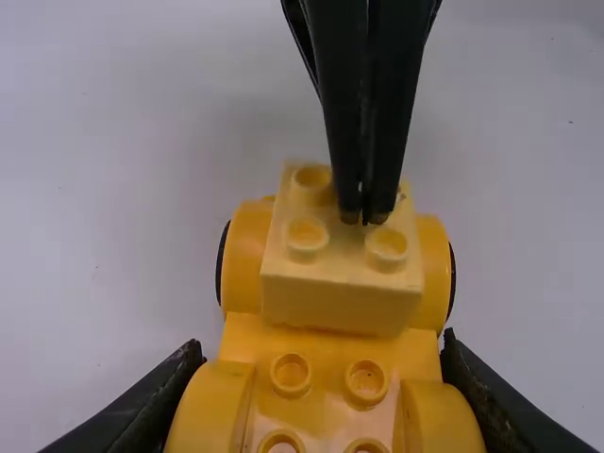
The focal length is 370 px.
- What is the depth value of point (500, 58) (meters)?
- I'd say 0.22 meters.
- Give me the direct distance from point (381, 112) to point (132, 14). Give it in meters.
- Around 0.25 meters.
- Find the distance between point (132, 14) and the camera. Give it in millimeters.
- Somewhere near 237 millimeters.
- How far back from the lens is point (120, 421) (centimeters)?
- 6 centimeters.
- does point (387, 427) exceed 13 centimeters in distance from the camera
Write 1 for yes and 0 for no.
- 0
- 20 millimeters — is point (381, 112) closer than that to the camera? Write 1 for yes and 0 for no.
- 0
